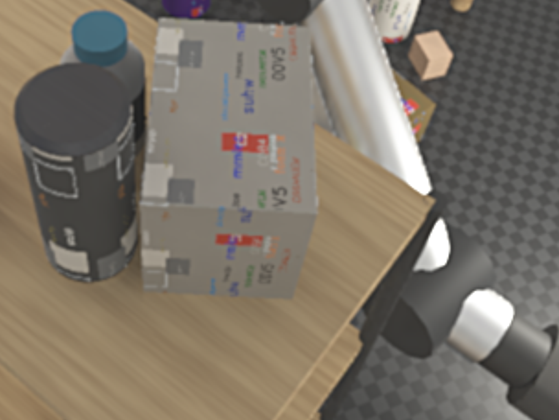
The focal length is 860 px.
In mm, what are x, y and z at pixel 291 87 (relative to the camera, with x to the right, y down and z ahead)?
(6, -64, 445)

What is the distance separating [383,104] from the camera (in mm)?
755

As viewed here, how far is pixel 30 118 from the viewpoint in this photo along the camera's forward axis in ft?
1.224

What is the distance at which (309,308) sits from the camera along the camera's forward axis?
0.491 metres

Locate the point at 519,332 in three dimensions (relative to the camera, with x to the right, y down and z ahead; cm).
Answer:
(21.4, 10.8, 80.4)

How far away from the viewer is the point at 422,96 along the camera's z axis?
1056 millimetres

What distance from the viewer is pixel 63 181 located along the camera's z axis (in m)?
0.388

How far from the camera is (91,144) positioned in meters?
0.372

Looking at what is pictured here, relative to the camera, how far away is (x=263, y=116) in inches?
17.06

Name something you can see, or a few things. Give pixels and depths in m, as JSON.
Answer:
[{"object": "box", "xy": [228, 159], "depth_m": 0.418}, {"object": "block", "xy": [429, 56], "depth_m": 1.140}]

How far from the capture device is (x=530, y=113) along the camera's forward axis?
1161mm
